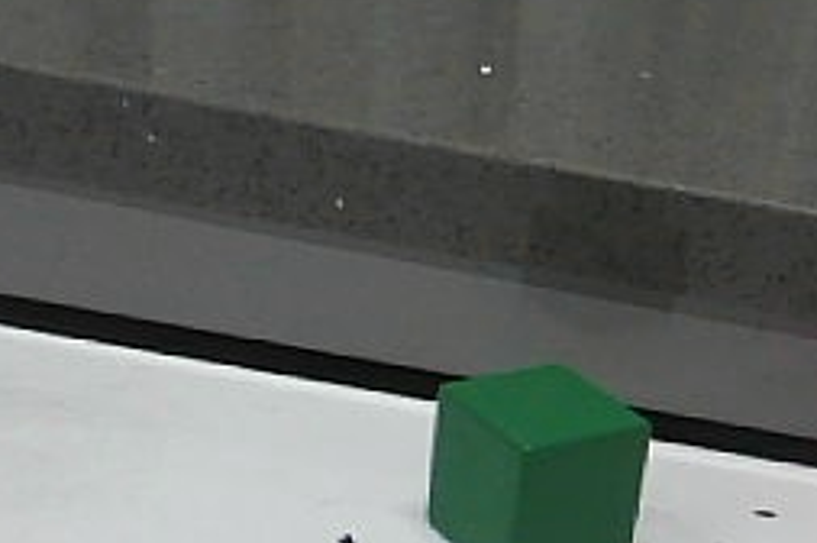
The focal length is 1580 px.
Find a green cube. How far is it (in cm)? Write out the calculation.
Location: (537, 450)
Endpoints: (431, 476), (641, 476)
Span in the image = 641 - 431 = 210 px
Real span: about 6.5 cm
Distance = focal length * real span / span in the image = 1580 * 6.5 / 210 = 48.9 cm
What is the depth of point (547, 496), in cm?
46.6
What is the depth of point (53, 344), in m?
0.58
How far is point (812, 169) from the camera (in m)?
0.59
